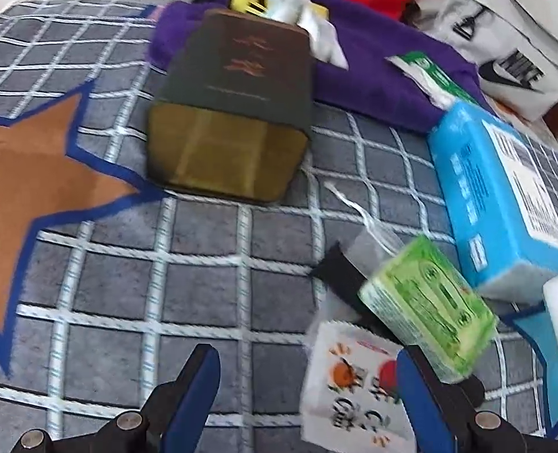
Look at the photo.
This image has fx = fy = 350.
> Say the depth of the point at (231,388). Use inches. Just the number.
5.6
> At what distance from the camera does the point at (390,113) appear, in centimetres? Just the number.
27.9
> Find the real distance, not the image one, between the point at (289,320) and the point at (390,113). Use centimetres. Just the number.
20.1
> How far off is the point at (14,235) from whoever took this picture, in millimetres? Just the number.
148
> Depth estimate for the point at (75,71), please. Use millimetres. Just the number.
225
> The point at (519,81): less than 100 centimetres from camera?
yes
